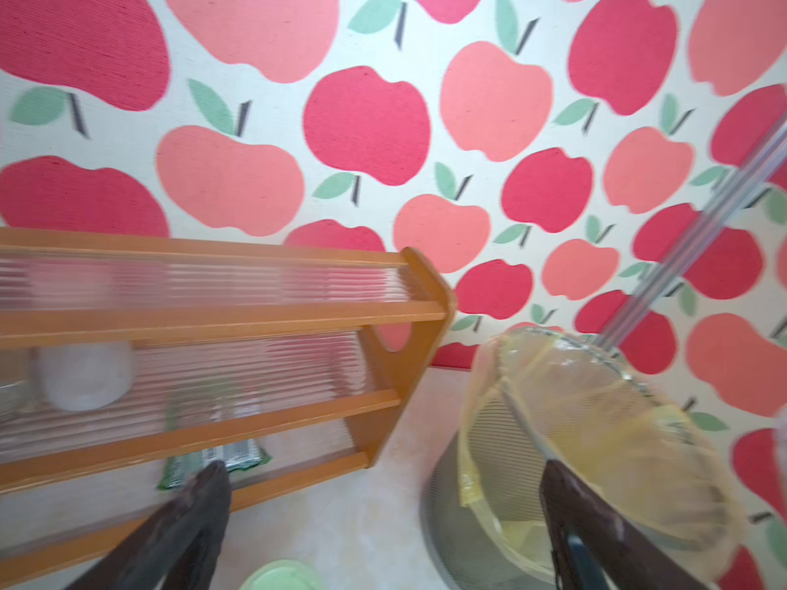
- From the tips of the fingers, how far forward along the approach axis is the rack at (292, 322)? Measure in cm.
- 15.1 centimetres
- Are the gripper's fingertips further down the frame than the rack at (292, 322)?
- Yes
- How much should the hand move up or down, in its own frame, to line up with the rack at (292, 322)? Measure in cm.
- 4.7 centimetres down
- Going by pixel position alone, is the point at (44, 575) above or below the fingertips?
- Below
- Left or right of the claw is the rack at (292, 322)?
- Left
